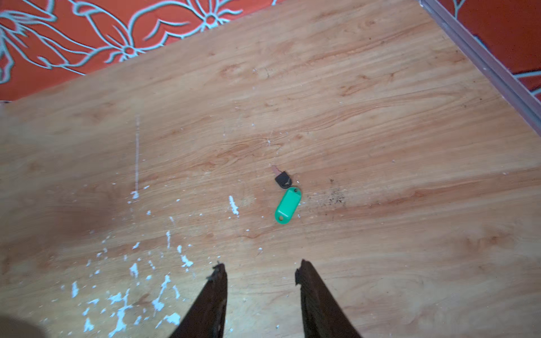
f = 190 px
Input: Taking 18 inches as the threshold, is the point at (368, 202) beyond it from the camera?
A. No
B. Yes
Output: A.
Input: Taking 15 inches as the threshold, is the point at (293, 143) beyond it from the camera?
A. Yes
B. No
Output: B.
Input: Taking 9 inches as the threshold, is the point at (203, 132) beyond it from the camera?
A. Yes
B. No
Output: A.
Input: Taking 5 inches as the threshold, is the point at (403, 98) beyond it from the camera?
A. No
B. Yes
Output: B.
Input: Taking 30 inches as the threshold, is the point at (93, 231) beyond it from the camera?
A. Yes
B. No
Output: B.
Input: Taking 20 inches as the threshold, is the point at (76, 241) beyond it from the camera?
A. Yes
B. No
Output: B.
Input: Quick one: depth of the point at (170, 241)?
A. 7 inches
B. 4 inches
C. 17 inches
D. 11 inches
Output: D.
